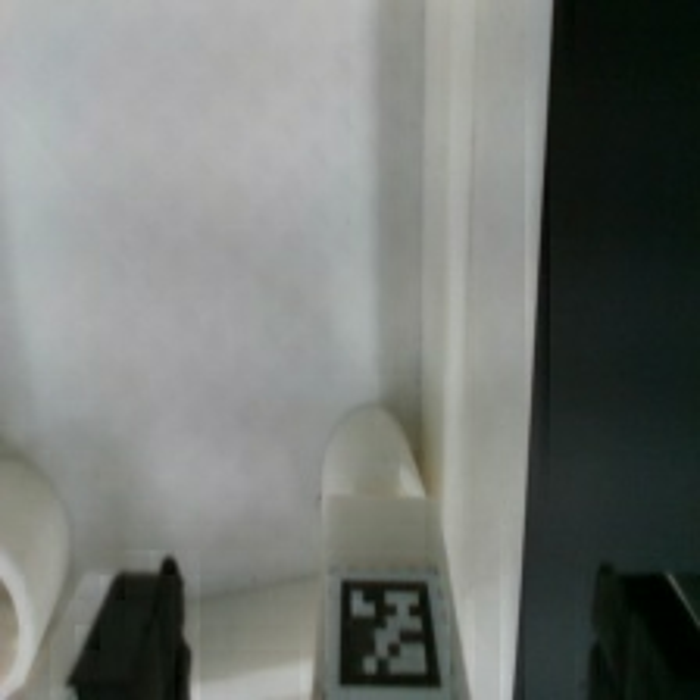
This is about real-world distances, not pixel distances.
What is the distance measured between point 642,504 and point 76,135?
233mm

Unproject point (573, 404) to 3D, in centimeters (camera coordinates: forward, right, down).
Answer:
(20.0, 8.8, 1.4)

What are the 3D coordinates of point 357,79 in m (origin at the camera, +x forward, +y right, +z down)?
(0.153, 0.001, -0.046)

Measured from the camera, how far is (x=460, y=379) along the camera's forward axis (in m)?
0.15

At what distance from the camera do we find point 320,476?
15.9cm

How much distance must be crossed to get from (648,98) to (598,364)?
2.29 inches

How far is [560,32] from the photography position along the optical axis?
0.16 metres

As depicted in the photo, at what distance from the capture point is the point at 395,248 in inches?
6.59

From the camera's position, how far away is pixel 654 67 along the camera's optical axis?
0.559 feet

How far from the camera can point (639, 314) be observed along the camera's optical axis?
19.4 cm

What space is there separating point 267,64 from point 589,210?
117mm

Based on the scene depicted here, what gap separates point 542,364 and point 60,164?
0.17 meters

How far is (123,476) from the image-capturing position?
0.460 feet

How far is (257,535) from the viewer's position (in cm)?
15.1

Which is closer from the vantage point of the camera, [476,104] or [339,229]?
[476,104]

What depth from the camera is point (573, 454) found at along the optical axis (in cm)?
20.6

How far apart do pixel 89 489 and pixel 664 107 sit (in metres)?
0.20

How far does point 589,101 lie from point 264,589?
0.466 ft

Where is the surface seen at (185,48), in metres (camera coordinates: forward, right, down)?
(0.144, -0.049, -0.049)

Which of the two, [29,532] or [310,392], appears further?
[310,392]

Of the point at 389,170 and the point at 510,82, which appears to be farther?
the point at 389,170
